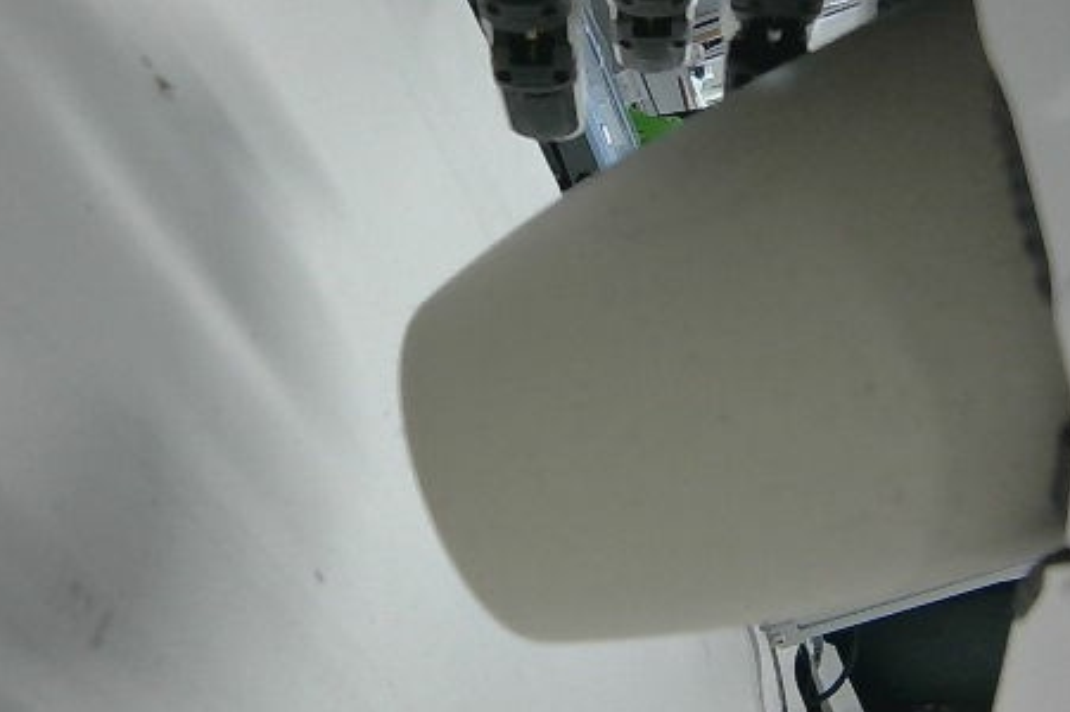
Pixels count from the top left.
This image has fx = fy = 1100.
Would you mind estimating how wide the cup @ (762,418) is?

0.071 m

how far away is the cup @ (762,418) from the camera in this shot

0.110 m

